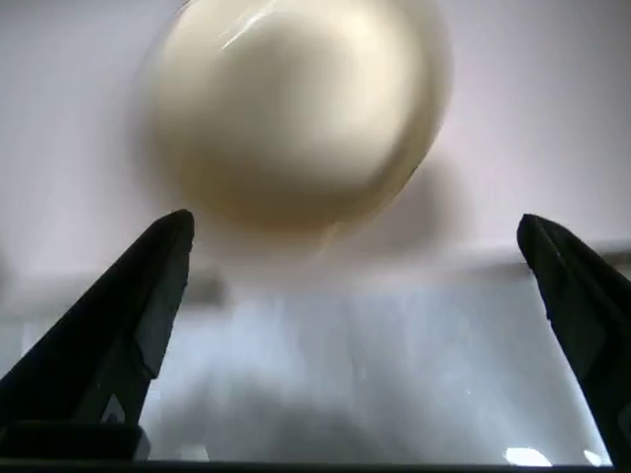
How far does the point at (572, 55) lie from the point of view of this shot, in cm? -> 20.6 centimeters
how far is the point at (490, 67) from the point at (450, 133) in real life
(Unit: cm) -> 3.9 centimeters
Need depth of the point at (450, 133) from the camera. (Unit: cm) -> 21.4 centimeters
How much more depth does the point at (466, 418) have than the point at (490, 67), in cm? -> 35.5 centimeters
Along the viewing direction, how far away is the point at (289, 388), in cm? -> 62.8 centimeters
So is the point at (476, 338) further from the camera than 24 centimeters, would you say? Write 1 for yes and 0 for no. -> 1
I need the actual distance from the point at (466, 418) to the point at (476, 338), not the on-screen one. (Unit: cm) -> 10.7 centimeters
